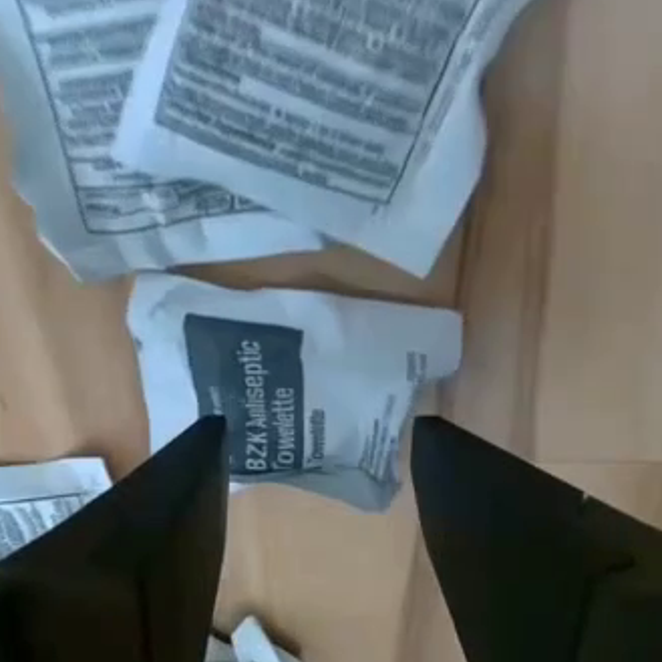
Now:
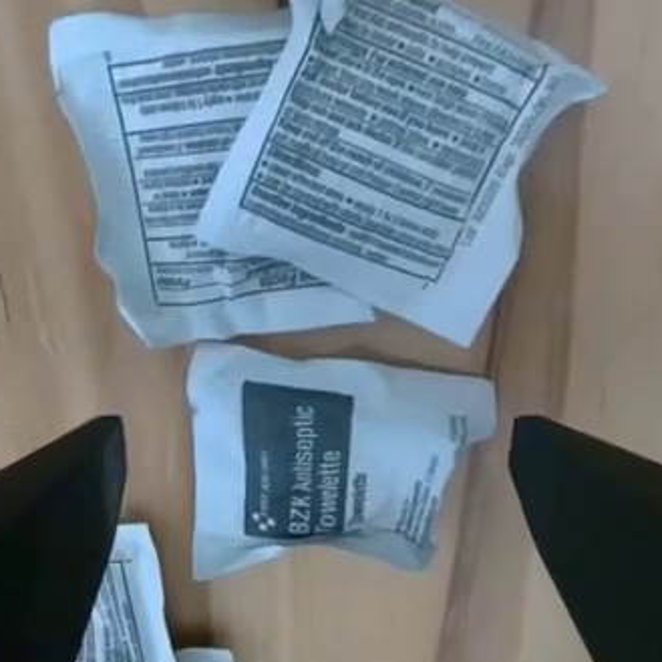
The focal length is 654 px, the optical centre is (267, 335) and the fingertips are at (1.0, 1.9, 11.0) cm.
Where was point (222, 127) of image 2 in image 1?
[137, 28]
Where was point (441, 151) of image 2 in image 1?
[383, 51]
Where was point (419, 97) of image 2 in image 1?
out of view
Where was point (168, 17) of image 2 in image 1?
out of view
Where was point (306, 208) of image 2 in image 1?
[230, 123]
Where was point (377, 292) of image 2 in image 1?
[321, 217]
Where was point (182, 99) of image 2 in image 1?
out of view
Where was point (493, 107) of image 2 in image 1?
out of view
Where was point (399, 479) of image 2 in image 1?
[358, 416]
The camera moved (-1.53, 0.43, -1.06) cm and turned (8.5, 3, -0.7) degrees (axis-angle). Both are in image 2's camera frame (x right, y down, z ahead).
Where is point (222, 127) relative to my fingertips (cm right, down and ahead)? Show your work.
In image 1: (137, 28)
Lens distortion: small
With the camera's turn undone = (137, 28) rotated by (-8.5, -3, 0.7) degrees = (112, 135)
Shift in x = 112 - 222 = -110 px
Pixels from centre = 112 - 267 = -155 px
Depth = (focal length × move right - pixels from centre × move ahead) / shift = (654 × (-1.53) - (-155) × (-1.06)) / (-110) = (-1000.62 - 164.3) / (-110) = -1164.92 / (-110) = 10.6 cm
Right of the camera = (x - centre x) × depth / focal length = (222 - 267) × 10.6 / 654 = -0.7 cm
Down from the camera = (y - centre y) × depth / focal length = (127 - 335) × 10.6 / 654 = -3.4 cm
From the fingertips = (right, down, depth) - fingertips = (-0.7, -3.4, 10.6) - (1.0, 1.9, 11.0) = (-1.7, -5.3, -0.4) cm
Between the fingers? no
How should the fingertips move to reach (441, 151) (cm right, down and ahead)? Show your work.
In image 1: (383, 51)
Lens distortion: small
With the camera's turn undone = (383, 51) rotated by (-8.5, -3, 0.7) degrees = (346, 163)
Shift in x = 346 - 441 = -95 px
Pixels from centre = 346 - 267 = 79 px
Depth = (focal length × move right - pixels from centre × move ahead) / shift = (654 × (-1.53) - 79 × (-1.06)) / (-95) = (-1000.62 - (-83.74)) / (-95) = -916.88 / (-95) = 9.7 cm
Right of the camera = (x - centre x) × depth / focal length = (441 - 267) × 9.7 / 654 = 2.6 cm
Down from the camera = (y - centre y) × depth / focal length = (151 - 335) × 9.7 / 654 = -2.7 cm
From the fingertips = (right, down, depth) - fingertips = (2.6, -2.7, 9.7) - (1.0, 1.9, 11.0) = (1.6, -4.6, -1.3) cm
Between the fingers? no
